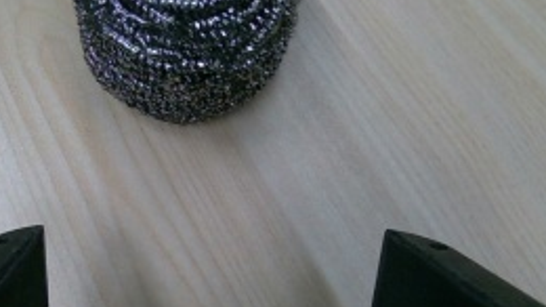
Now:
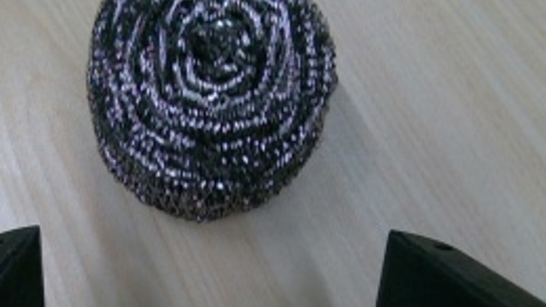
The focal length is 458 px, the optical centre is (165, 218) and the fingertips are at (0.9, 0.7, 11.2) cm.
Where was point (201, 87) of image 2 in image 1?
out of view
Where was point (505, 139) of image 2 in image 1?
[473, 36]
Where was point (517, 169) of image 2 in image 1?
[487, 62]
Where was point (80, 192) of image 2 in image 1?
[70, 109]
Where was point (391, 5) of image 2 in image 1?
out of view
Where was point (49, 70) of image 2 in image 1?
[35, 0]
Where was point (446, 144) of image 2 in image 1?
[418, 43]
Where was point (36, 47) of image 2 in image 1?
out of view
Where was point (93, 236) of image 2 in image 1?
[92, 169]
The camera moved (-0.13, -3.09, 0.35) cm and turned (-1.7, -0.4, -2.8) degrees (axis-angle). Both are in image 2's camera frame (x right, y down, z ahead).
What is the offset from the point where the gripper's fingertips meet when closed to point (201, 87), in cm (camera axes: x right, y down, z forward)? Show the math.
Same point in image 1: out of view, so can't triangulate
Depth: about 9.6 cm
Right of the camera = (x - centre x) * depth / focal length = (201 - 165) * 9.6 / 458 = 0.8 cm
Down from the camera = (y - centre y) * depth / focal length = (87 - 218) * 9.6 / 458 = -2.7 cm
Offset = (right, down, depth) - fingertips = (0.8, -2.7, 9.6) - (0.9, 0.7, 11.2) = (-0.1, -3.4, -1.6) cm
If I closed now, would that point be between the fingertips? no
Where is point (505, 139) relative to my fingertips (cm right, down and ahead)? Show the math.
Same point in image 1: (473, 36)
Lens distortion: small
With the camera's turn undone = (473, 36) rotated by (1.7, 0.4, 2.8) degrees = (490, 35)
Parallax in y = 35 - 139 = -104 px
Pixels from centre = 35 - 218 = -183 px
Depth = (focal length * move down - pixels from centre * move ahead) / parallax = (458 * (-3.09) - (-183) * 0.35) / (-104) = (-1415.22 - (-64.05)) / (-104) = -1351.17 / (-104) = 13.0 cm
Right of the camera = (x - centre x) * depth / focal length = (505 - 165) * 13.0 / 458 = 9.7 cm
Down from the camera = (y - centre y) * depth / focal length = (139 - 218) * 13.0 / 458 = -2.2 cm
Offset = (right, down, depth) - fingertips = (9.7, -2.2, 13.0) - (0.9, 0.7, 11.2) = (8.8, -2.9, 1.8) cm
If I closed now, would that point be between the fingertips? no
